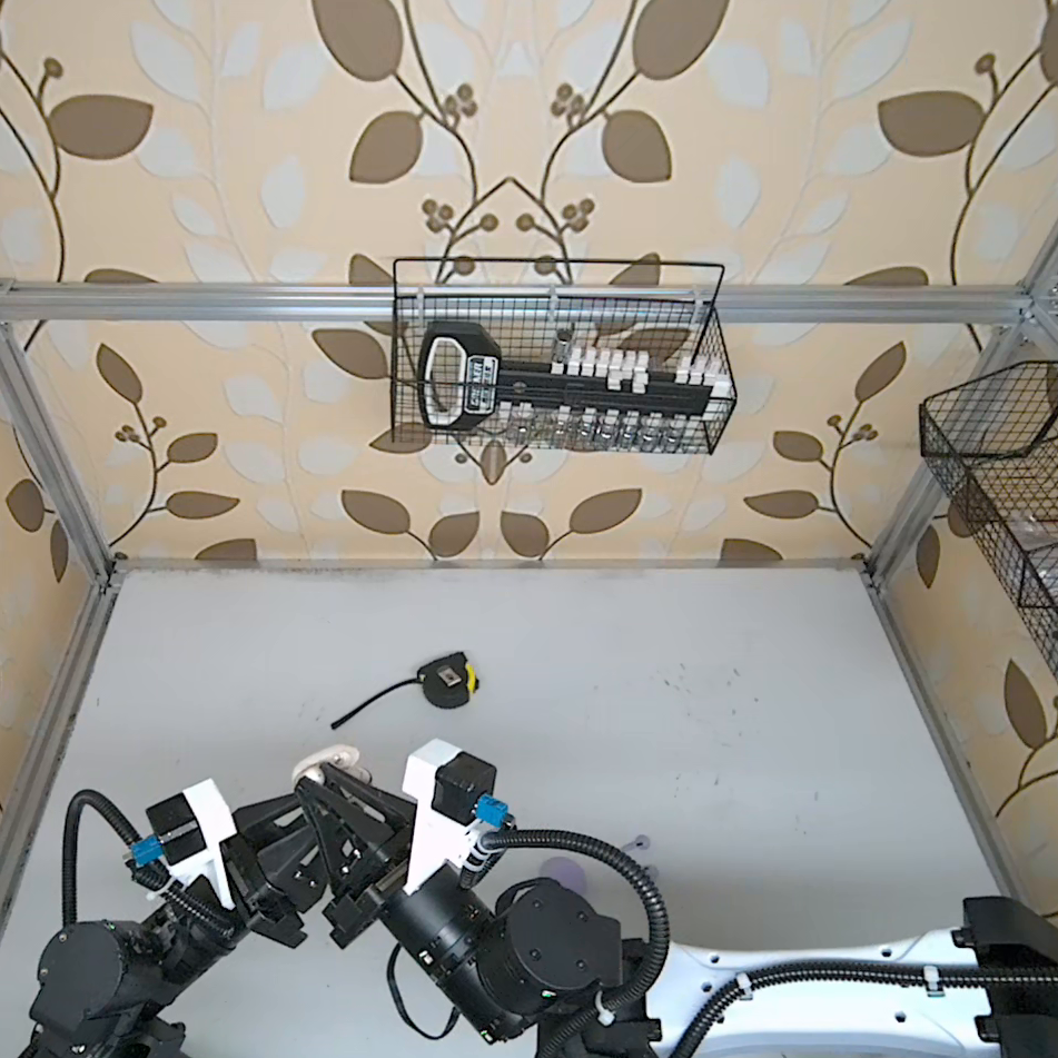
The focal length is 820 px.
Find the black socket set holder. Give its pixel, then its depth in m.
(592, 397), 0.844 m
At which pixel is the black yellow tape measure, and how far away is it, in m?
(450, 680), 1.051 m
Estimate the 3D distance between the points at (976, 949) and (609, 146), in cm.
78.0
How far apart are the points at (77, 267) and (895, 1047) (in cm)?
103.8
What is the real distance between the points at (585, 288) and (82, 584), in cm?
84.7
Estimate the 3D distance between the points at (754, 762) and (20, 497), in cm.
100.3
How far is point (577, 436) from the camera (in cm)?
89.5
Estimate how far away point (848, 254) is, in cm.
90.3
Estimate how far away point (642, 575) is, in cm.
121.9
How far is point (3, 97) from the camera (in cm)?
79.7
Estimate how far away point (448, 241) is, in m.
0.895
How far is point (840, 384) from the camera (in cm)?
103.5
